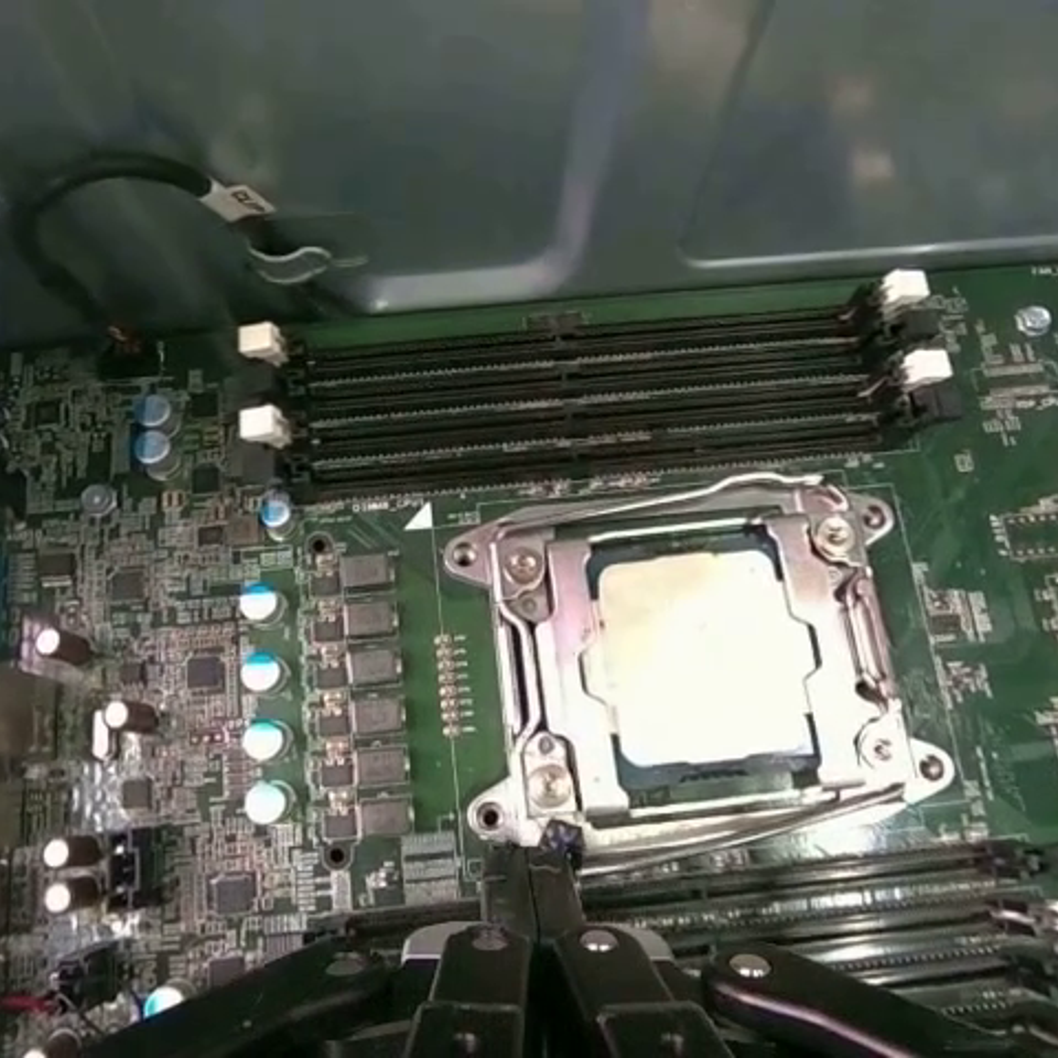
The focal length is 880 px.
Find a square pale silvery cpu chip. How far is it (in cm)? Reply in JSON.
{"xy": [697, 653], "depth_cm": 18.5}
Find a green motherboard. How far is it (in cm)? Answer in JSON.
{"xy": [369, 664], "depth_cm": 18.5}
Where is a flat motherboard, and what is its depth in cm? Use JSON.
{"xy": [1028, 554], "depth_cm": 20.0}
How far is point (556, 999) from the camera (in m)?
0.104
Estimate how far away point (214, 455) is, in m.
0.205
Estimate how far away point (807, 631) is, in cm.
18.8
